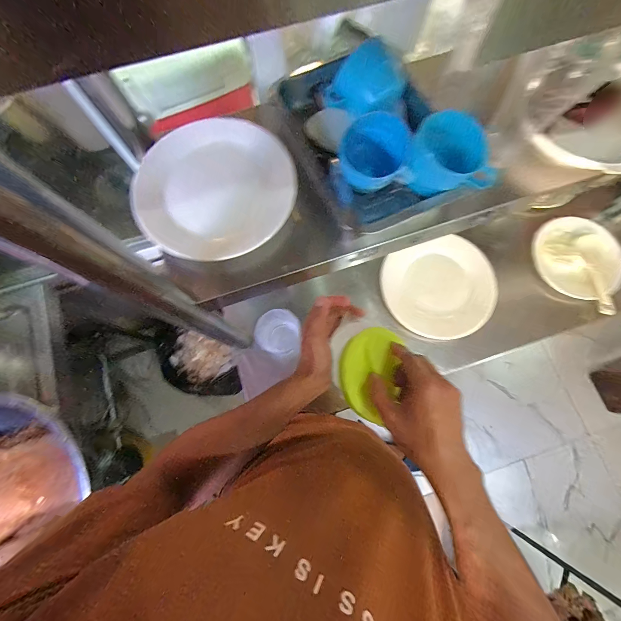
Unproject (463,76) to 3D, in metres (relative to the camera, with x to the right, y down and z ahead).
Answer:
(0.198, -0.303, 0.374)

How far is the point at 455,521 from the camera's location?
27.9 cm

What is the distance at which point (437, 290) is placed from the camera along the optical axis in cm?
67.1

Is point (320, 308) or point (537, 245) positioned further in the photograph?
point (537, 245)

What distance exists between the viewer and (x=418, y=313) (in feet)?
2.188

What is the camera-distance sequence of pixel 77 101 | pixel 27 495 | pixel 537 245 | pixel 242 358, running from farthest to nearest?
pixel 242 358 → pixel 537 245 → pixel 27 495 → pixel 77 101

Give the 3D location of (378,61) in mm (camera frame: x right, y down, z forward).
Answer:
(82, -300, 348)

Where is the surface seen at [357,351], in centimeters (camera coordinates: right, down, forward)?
(6.3, 5.5, 38.6)

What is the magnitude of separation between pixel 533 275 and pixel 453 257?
0.206 metres

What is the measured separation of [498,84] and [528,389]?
1517 mm

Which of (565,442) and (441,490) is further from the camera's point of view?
(565,442)

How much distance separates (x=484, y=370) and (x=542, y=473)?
504 mm

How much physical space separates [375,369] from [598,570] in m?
1.724

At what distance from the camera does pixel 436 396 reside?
1.008 feet

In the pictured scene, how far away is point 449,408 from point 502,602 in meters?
0.181

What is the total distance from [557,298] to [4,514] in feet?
3.749

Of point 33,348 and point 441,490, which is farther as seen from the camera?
point 33,348

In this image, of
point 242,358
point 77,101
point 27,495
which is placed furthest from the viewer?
point 242,358

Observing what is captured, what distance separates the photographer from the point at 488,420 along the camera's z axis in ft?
4.568

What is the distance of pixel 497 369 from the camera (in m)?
1.406

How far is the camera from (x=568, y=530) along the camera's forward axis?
1274 millimetres

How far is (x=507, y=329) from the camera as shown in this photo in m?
0.756

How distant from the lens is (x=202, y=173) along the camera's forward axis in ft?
1.234
